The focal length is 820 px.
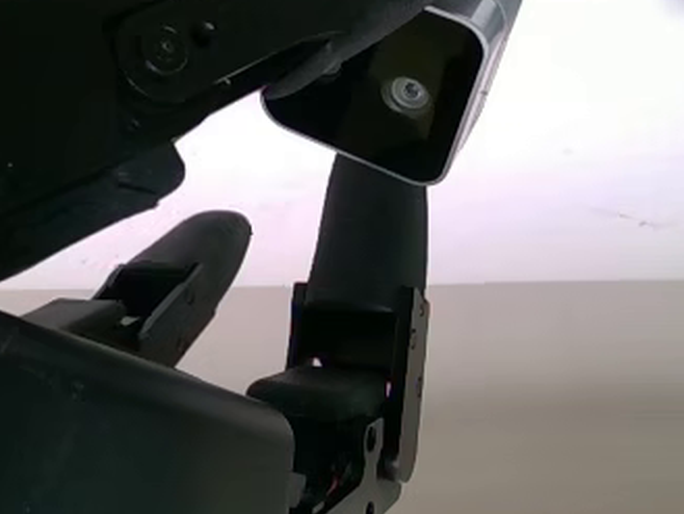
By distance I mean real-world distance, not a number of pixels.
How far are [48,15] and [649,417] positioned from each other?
121.3 cm

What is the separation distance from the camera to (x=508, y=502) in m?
1.13

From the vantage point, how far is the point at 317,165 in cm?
45.4

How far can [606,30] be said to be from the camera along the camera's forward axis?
0.33 m

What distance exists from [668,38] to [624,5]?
0.141 feet

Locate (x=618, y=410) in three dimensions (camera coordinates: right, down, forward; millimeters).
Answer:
(371, 207, 1182)

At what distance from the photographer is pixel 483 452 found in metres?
1.15

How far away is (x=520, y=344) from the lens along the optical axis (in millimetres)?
1148

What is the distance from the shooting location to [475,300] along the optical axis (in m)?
0.96

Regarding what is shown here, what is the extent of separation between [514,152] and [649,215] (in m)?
0.20

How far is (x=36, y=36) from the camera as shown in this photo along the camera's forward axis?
7.8cm

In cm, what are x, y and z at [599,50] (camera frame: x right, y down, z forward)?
(10.5, -8.5, 34.8)

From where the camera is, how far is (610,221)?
0.63 metres

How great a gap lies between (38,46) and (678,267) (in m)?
0.82

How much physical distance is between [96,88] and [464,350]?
1.08 metres

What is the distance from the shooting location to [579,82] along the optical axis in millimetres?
376

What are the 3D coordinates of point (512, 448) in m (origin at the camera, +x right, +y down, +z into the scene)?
(0.225, 0.256, 1.157)
